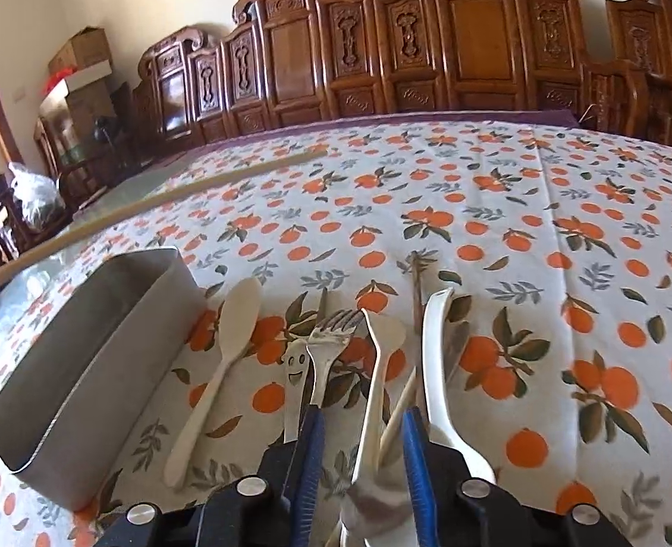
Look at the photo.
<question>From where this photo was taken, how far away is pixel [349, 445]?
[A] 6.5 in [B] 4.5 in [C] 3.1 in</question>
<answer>[A]</answer>
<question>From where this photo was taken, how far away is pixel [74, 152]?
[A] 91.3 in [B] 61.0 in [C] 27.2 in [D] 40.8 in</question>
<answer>[B]</answer>
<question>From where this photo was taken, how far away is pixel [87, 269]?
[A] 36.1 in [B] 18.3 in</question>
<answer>[B]</answer>
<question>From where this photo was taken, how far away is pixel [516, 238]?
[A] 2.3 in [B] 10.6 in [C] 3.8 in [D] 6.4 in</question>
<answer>[B]</answer>
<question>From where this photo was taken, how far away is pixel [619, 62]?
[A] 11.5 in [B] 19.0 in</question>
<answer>[B]</answer>
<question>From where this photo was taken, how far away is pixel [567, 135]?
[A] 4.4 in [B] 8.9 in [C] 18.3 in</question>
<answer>[C]</answer>
